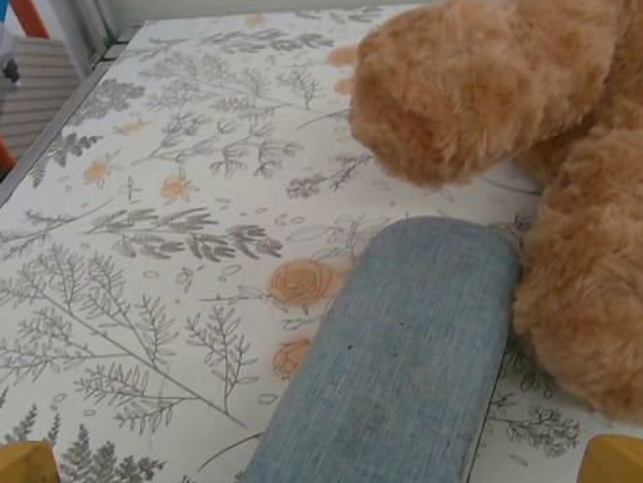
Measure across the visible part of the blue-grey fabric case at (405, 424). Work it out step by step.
True size ≈ 5.9 cm
Edges: (285, 391), (475, 444)
Size in pixels = √((475 − 285)² + (444 − 391)²) = 197 px
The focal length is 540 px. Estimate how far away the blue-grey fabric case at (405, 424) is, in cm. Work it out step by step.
Distance = focal length × true size / size in pixels = 540 × 5.9 / 197 = 16.2 cm
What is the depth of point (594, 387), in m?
0.152
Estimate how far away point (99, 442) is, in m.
0.204
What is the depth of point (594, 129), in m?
0.204
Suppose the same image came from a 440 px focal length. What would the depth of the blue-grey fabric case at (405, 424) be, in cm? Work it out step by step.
Distance = focal length × true size / size in pixels = 440 × 5.9 / 197 = 13.2 cm
